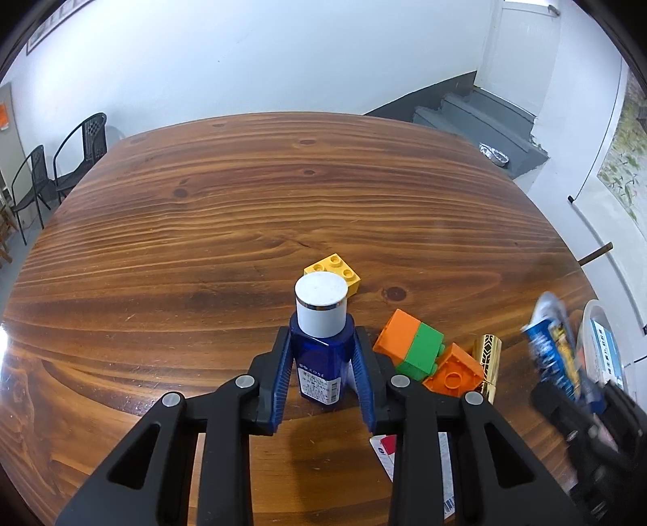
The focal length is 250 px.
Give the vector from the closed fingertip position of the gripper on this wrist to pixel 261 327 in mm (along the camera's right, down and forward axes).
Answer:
(-42, 8, 45)

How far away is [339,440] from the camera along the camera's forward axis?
129 mm

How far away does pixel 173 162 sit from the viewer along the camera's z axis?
33.2 cm

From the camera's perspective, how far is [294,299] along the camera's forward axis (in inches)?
7.61

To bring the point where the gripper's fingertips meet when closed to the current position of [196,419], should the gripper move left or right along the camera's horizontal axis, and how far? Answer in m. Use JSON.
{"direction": "left", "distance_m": 0.039}

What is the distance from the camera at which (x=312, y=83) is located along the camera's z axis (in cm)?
134.6

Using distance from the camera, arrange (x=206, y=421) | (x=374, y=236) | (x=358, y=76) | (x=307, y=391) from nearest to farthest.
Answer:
(x=206, y=421), (x=307, y=391), (x=374, y=236), (x=358, y=76)

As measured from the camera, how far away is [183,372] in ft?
0.478

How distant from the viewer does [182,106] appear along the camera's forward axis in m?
1.294

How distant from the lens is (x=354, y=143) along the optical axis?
1.324 ft

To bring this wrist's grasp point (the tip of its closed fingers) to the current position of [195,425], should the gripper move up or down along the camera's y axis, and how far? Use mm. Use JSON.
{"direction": "down", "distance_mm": 17}

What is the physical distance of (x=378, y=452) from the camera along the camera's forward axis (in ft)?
0.397

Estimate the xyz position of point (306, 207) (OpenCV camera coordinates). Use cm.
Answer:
(-1.4, -6.8, 26.8)

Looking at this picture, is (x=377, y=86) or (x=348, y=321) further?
(x=377, y=86)

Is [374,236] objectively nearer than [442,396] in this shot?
No

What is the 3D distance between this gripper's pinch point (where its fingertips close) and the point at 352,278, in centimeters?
6.5

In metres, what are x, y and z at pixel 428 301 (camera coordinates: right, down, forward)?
(0.096, 0.028, 0.201)

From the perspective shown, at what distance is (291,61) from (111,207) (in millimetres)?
1595

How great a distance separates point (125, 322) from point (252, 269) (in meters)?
0.126

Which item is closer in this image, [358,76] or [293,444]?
[293,444]

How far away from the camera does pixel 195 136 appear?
1.321 feet

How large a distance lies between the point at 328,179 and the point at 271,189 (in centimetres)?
7.8

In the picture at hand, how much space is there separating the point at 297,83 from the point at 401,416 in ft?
6.014

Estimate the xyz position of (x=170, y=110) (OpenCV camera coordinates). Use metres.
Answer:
(-1.090, -1.163, 1.288)

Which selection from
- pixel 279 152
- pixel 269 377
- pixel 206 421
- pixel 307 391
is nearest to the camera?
pixel 206 421

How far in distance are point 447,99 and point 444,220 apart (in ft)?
6.167

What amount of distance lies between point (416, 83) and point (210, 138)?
175.0 cm
